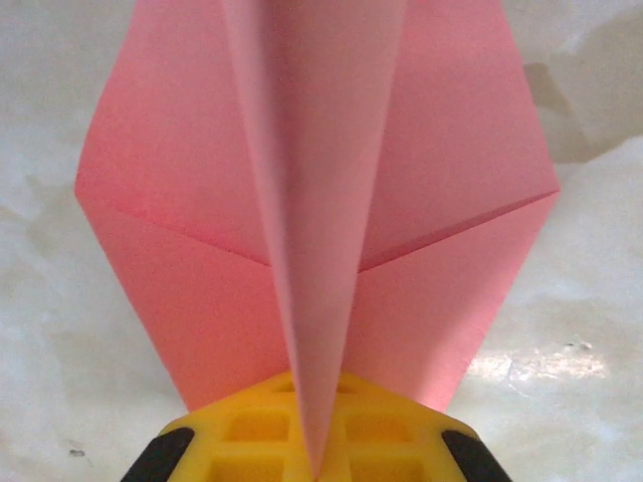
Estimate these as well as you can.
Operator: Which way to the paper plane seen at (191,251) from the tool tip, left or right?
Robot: left
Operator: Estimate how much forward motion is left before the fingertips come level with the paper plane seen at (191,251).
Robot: roughly 1.0 cm
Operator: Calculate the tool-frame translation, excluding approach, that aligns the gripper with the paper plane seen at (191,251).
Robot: 2.9 cm left; 3.1 cm up
